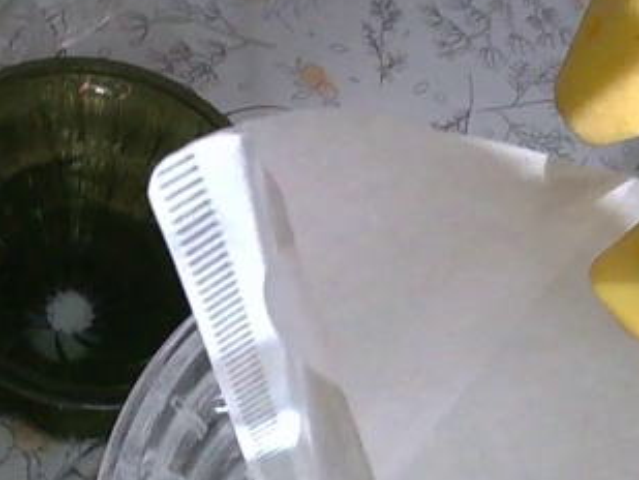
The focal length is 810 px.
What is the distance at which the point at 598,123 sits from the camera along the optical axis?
155mm

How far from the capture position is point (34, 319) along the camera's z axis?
0.280 metres

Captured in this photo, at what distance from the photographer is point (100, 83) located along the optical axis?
0.244 meters

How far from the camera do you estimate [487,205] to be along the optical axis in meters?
0.120

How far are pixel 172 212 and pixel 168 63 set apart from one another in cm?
26.0

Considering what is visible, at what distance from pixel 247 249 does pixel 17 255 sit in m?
0.179

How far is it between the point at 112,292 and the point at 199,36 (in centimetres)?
13.3

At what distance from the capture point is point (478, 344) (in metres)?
0.121

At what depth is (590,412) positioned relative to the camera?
0.123 metres

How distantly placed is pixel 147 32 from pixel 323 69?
8.3 centimetres

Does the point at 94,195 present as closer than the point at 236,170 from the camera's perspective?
No

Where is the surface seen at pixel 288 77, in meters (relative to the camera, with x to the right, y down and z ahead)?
(-0.014, -0.074, 0.375)

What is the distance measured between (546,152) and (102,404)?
0.292 metres

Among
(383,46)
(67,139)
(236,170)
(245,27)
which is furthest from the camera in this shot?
(383,46)

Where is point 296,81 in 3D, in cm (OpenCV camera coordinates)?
(-1.1, -7.2, 37.7)

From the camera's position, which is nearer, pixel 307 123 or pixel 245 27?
pixel 307 123

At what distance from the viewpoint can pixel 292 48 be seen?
15.09 inches

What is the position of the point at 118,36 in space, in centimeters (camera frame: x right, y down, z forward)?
(-8.6, -8.7, 34.8)

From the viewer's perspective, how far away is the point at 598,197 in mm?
124

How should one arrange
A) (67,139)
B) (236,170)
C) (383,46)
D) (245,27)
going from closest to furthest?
(236,170) < (67,139) < (245,27) < (383,46)

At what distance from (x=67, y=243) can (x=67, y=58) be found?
7.1cm

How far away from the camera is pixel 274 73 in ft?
1.224
